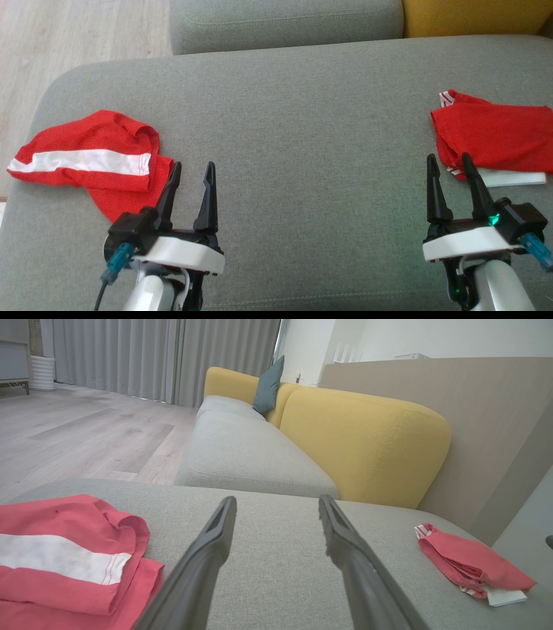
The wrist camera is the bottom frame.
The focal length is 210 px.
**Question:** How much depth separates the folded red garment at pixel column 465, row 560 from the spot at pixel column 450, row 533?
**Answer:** 19.9 centimeters

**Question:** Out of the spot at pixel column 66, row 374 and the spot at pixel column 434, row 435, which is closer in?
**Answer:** the spot at pixel column 434, row 435

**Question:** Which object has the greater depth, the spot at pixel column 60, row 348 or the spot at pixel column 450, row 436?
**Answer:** the spot at pixel column 60, row 348

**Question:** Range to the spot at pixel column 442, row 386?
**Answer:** 81.6 centimeters

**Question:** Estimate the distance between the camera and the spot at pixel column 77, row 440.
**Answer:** 134.0 centimeters

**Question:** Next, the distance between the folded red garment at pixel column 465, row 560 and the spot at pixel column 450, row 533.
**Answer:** 24.3 centimeters

